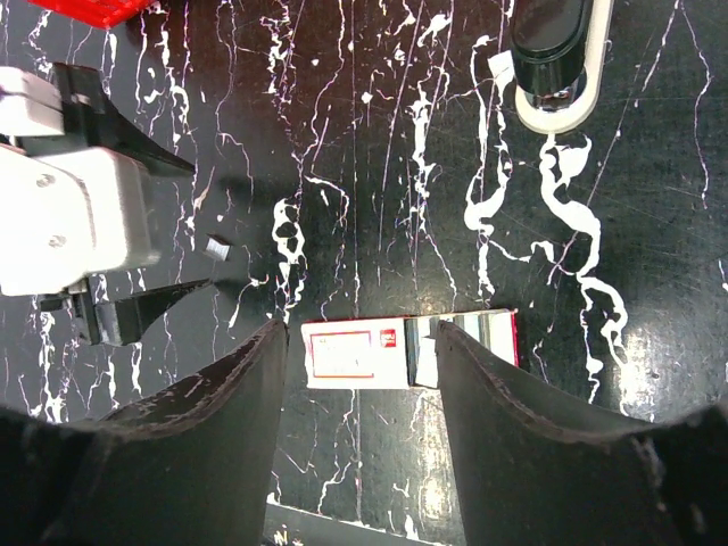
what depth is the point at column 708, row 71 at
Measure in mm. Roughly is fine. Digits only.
190
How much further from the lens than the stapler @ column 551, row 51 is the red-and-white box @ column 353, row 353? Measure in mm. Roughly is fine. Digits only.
92
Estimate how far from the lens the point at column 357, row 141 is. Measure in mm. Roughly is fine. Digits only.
270
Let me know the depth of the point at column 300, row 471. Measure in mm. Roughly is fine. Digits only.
285
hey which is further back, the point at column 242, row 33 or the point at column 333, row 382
point at column 242, row 33
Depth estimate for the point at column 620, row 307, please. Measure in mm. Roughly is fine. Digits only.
203
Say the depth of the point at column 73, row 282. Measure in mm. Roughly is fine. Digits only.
147
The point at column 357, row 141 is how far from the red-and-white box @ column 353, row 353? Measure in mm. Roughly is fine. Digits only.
127
